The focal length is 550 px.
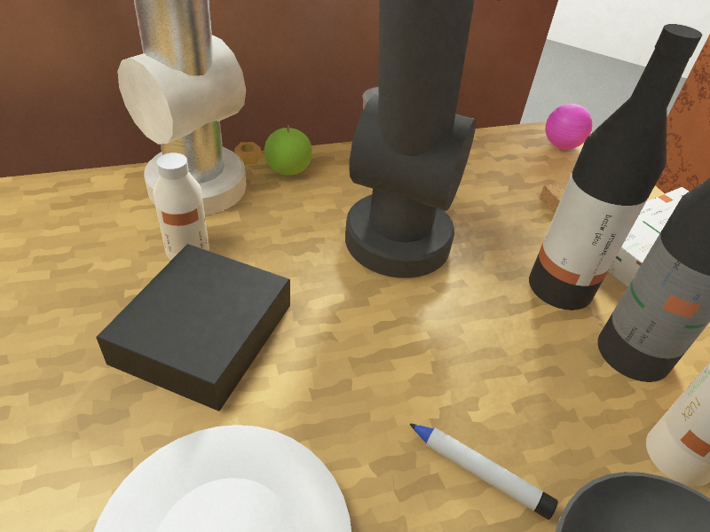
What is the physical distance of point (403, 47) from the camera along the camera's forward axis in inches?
17.82

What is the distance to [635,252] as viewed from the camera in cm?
65.3

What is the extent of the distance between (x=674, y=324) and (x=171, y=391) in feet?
1.536

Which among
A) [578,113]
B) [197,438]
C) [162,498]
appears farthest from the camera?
[578,113]

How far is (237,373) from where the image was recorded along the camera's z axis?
516mm

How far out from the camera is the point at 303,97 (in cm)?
96.3

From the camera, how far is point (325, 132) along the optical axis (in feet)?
3.360

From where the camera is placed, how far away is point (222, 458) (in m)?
0.461

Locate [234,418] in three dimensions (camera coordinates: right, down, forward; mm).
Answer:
(-109, 138, 501)

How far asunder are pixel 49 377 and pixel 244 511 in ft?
0.760

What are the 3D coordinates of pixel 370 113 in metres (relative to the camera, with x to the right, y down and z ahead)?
(0.016, -0.157, 0.568)

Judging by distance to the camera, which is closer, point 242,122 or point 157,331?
point 157,331

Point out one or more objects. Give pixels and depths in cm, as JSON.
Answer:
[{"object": "ball", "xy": [568, 126], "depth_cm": 84.5}, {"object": "bottle", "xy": [179, 206], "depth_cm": 58.2}, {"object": "box", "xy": [197, 325], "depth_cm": 51.9}]

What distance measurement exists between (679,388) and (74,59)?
89.0 centimetres

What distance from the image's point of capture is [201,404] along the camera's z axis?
50.8cm

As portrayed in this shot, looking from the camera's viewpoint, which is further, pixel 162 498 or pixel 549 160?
pixel 549 160

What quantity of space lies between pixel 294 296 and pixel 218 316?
106 mm

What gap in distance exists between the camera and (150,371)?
19.84 inches
